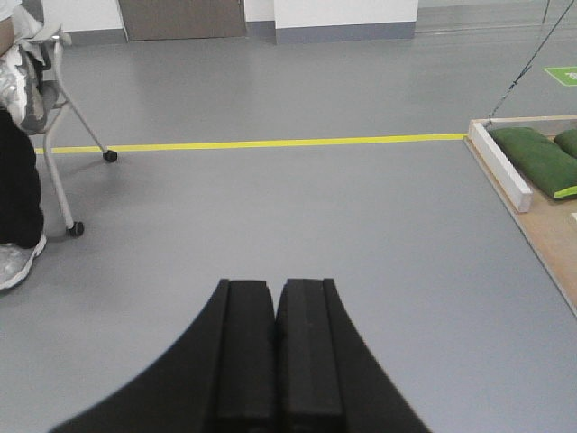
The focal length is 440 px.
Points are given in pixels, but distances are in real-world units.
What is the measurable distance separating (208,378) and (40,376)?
126.1 cm

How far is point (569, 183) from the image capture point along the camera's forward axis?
1501 mm

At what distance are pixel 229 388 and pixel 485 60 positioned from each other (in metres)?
2.98

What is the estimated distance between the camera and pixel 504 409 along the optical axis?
98.2cm

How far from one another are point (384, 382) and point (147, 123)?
2339 millimetres

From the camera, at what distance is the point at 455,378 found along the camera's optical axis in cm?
104.8

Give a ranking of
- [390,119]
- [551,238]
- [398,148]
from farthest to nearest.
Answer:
[390,119] → [398,148] → [551,238]

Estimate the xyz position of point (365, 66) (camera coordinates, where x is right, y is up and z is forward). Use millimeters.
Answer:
(535, 795, 2728)

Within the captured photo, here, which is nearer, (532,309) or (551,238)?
(532,309)

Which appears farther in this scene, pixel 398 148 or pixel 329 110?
pixel 329 110

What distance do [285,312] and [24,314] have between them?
1425 millimetres

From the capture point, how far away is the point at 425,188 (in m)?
1.67

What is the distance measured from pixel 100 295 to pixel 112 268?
0.365 ft

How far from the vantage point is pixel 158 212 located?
165.4 cm

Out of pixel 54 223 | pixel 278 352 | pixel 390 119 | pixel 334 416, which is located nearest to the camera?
pixel 334 416

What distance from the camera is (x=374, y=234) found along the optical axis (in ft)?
4.83

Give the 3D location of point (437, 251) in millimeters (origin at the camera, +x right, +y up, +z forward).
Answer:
(496, -169, 1391)

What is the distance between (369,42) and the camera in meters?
3.08

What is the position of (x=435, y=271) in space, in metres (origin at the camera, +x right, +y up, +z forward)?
(0.467, -0.222, 1.323)

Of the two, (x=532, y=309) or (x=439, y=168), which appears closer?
(x=532, y=309)

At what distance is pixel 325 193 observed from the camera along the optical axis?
5.517 ft

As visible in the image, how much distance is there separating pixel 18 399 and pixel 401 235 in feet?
3.79

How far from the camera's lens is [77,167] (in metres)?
1.96
